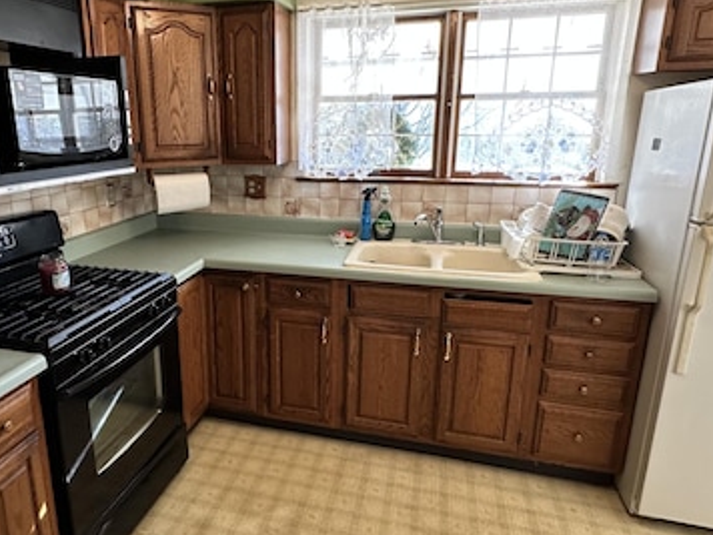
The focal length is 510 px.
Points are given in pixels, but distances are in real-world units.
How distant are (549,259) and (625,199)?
1.82ft

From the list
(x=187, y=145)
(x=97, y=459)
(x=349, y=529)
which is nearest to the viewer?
(x=97, y=459)

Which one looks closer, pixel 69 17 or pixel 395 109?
pixel 69 17

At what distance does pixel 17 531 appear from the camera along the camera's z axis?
1316 mm

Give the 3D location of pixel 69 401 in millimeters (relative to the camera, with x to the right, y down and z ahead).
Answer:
(-855, 395, 1414)

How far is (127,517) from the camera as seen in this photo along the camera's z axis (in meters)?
1.78

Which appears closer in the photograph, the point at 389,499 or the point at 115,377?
the point at 115,377

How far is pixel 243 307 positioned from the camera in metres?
2.40

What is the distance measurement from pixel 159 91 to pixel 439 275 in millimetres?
1498

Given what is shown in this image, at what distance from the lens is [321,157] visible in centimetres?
277

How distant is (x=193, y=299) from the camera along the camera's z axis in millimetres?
2280

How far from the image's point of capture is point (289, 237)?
2.82m

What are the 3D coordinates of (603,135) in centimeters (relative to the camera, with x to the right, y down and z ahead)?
(111, -62, 257)

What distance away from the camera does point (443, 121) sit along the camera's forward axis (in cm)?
270

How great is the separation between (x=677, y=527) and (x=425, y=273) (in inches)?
53.2

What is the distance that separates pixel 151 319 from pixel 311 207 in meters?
1.24

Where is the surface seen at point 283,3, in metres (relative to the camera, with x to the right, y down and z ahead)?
(-0.38, -1.31, 2.46)

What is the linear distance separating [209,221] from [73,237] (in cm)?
83

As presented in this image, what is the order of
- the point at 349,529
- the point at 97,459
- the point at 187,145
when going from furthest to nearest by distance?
the point at 187,145
the point at 349,529
the point at 97,459

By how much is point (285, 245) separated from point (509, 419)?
1.31 m

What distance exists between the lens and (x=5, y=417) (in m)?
1.23

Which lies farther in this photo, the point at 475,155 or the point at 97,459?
the point at 475,155

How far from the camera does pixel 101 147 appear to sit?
1783 mm
